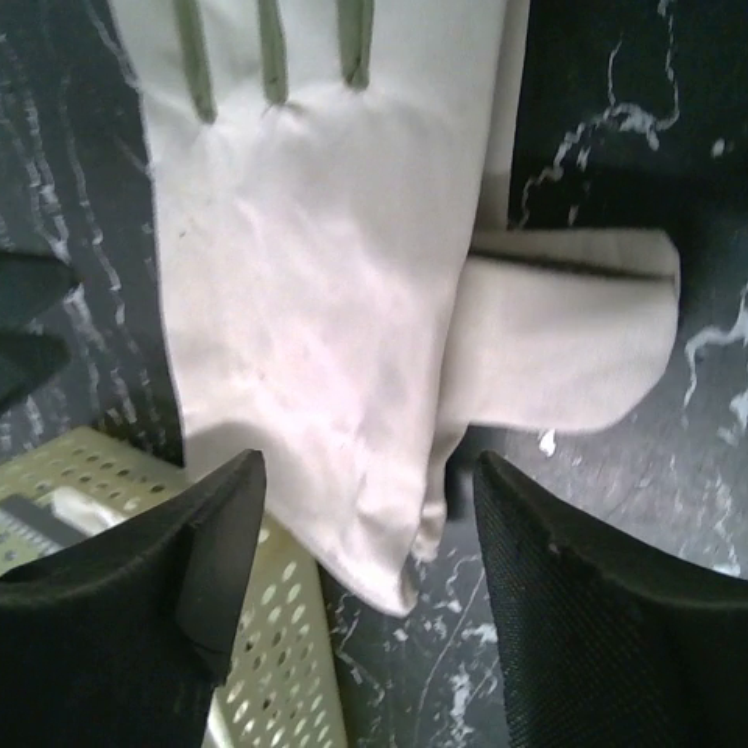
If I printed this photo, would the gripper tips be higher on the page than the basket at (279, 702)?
Yes.
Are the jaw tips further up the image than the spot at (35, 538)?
Yes.
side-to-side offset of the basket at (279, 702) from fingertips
Around 48 mm left.
